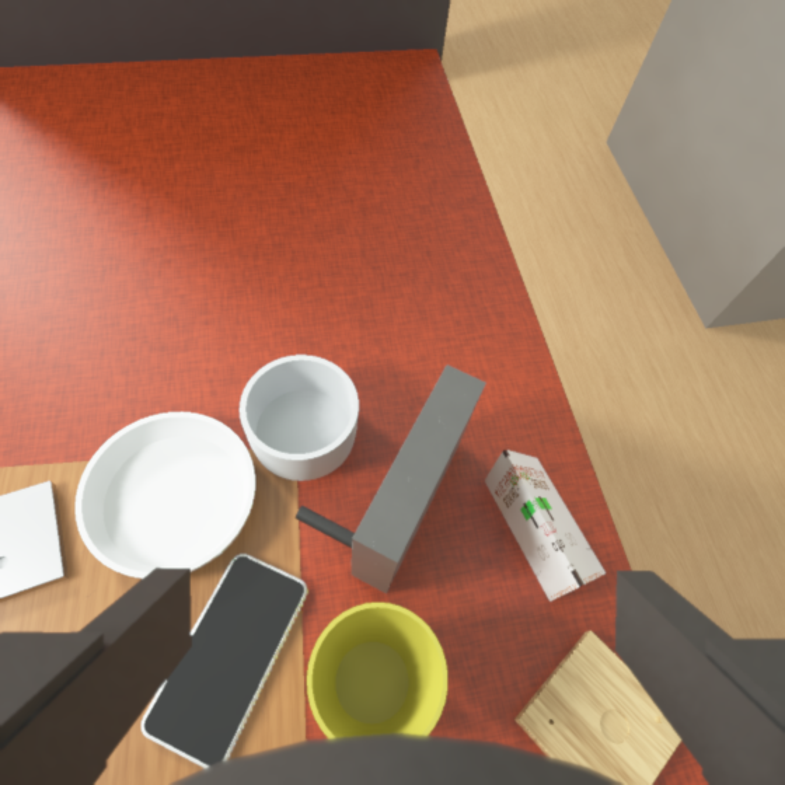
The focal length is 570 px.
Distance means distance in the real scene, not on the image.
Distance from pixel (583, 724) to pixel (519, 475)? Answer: 19.2 cm
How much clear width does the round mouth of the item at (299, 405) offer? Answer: 9.2 cm
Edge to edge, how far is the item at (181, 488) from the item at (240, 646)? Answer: 1.1 cm
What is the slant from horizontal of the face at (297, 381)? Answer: 87 deg
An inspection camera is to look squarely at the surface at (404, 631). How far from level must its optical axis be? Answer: 8 deg
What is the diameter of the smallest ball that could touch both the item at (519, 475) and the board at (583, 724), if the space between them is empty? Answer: 3.3 cm
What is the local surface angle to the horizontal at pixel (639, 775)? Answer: 0 deg
